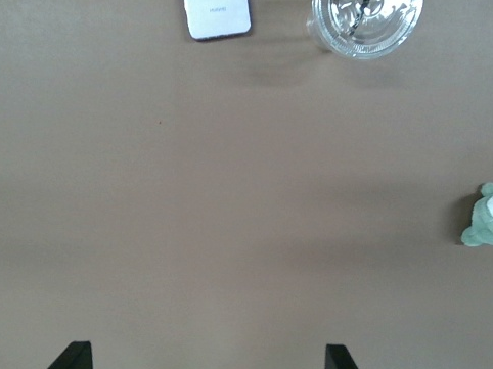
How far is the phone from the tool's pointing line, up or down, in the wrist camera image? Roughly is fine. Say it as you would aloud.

Twenty-seven centimetres up.

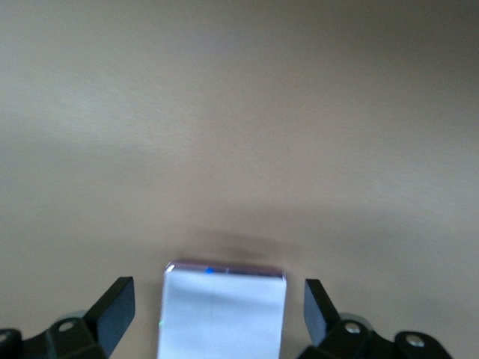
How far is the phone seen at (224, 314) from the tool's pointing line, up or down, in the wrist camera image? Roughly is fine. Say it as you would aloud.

Two centimetres down.

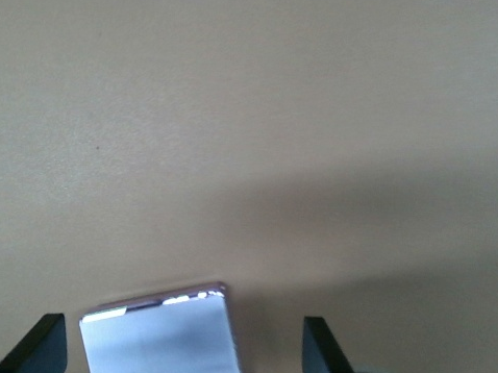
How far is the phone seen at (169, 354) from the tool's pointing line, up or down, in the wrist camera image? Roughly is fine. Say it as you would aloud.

Three centimetres down.

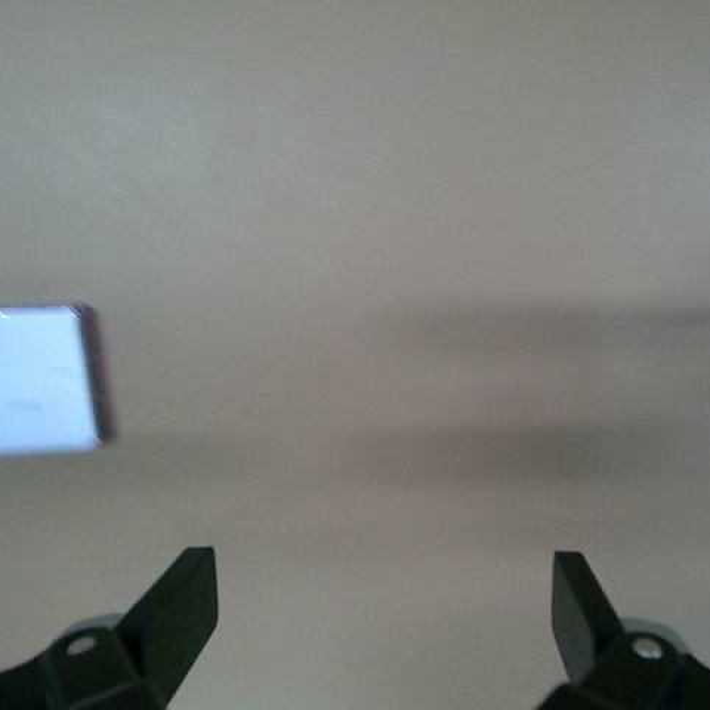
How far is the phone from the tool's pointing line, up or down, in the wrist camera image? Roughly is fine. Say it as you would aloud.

Three centimetres up.

